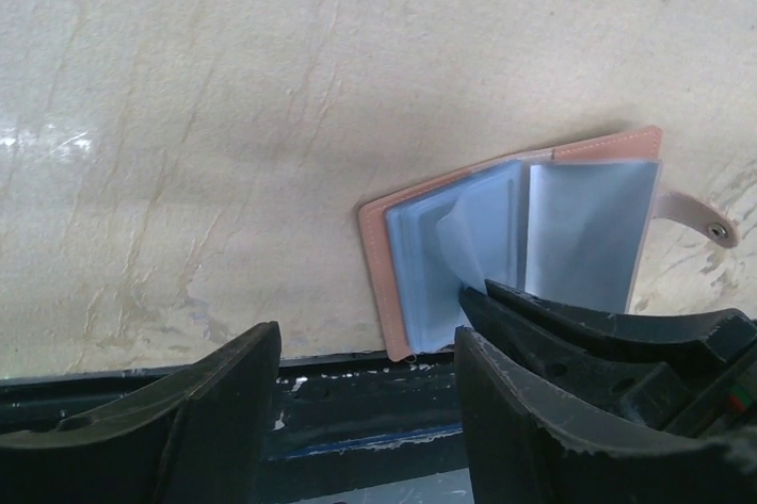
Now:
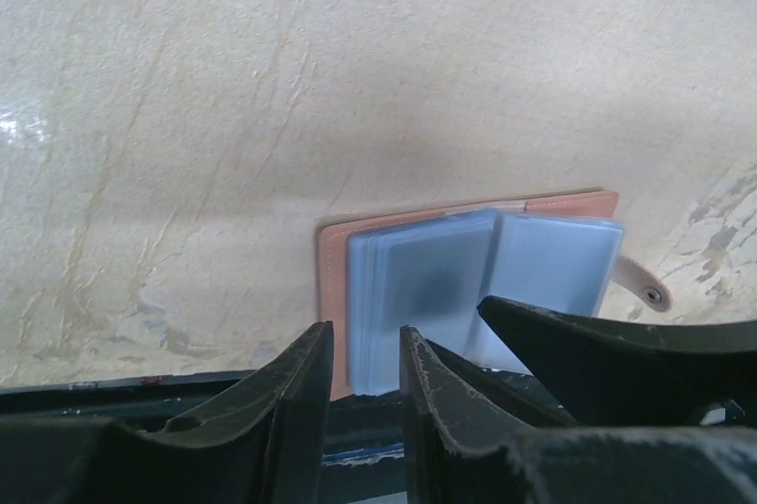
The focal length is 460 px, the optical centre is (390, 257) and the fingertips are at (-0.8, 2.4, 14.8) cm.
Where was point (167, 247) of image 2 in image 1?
[212, 246]
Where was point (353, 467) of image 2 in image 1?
[376, 451]
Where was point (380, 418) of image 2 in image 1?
[400, 405]
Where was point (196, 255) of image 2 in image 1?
[236, 253]
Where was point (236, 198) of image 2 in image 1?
[272, 201]
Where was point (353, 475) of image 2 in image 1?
[376, 459]
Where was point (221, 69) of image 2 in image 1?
[260, 89]
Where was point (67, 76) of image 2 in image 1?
[132, 99]
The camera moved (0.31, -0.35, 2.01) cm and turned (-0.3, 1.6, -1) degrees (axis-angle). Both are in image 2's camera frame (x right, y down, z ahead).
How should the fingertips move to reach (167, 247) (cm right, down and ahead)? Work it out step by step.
In image 1: (212, 246)
Lens distortion: small
Corrected for the turn = (212, 246) rotated by (0.3, -1.6, 1) degrees = (197, 240)
Shift in x = 197 - 167 = 30 px
Pixels from centre = 197 - 390 = -193 px
Depth = (focal length * move right - pixels from centre * move ahead) / shift = (460 * 0.31 - (-193) * 2.01) / 30 = (142.6 - (-387.93)) / 30 = 530.53 / 30 = 17.7 cm
Right of the camera = (x - centre x) * depth / focal length = (167 - 390) * 17.7 / 460 = -8.6 cm
Down from the camera = (y - centre y) * depth / focal length = (247 - 257) * 17.7 / 460 = -0.4 cm
Offset = (right, down, depth) - fingertips = (-8.6, -0.4, 17.7) - (-0.8, 2.4, 14.8) = (-7.8, -2.8, 2.9) cm
Between the fingers? no
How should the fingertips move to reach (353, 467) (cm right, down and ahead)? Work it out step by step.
In image 1: (376, 451)
Lens distortion: small
Corrected for the turn = (376, 451) rotated by (0.3, -1.6, 1) degrees = (360, 448)
Shift in y = 448 - 467 = -19 px
Pixels from centre = 448 - 257 = 191 px
Depth = (focal length * move down - pixels from centre * move ahead) / shift = (460 * (-0.35) - 191 * 2.01) / (-19) = (-161 - 383.91) / (-19) = -544.91 / (-19) = 28.7 cm
Right of the camera = (x - centre x) * depth / focal length = (353 - 390) * 28.7 / 460 = -2.3 cm
Down from the camera = (y - centre y) * depth / focal length = (467 - 257) * 28.7 / 460 = 13.1 cm
Offset = (right, down, depth) - fingertips = (-2.3, 13.1, 28.7) - (-0.8, 2.4, 14.8) = (-1.5, 10.7, 13.9) cm
Between the fingers? no
